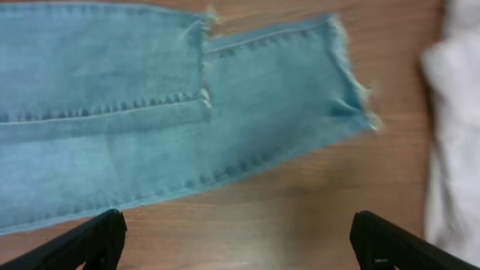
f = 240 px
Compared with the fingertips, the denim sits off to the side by ten centimetres to the left.
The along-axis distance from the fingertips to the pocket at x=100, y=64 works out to twenty-two centimetres.
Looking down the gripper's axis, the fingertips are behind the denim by twenty centimetres.
